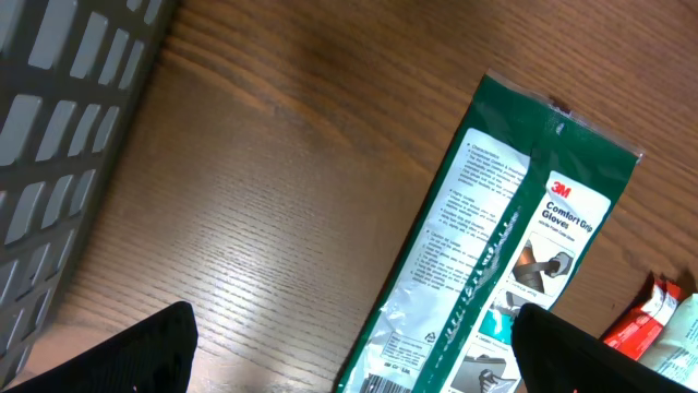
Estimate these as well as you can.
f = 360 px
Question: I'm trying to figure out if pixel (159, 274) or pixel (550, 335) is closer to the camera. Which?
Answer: Pixel (550, 335).

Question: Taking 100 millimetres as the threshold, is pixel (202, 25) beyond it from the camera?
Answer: Yes.

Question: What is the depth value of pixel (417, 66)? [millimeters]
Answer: 247 millimetres.

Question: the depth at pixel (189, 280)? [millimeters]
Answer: 249 millimetres.

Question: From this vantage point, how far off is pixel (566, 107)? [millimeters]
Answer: 264 millimetres.

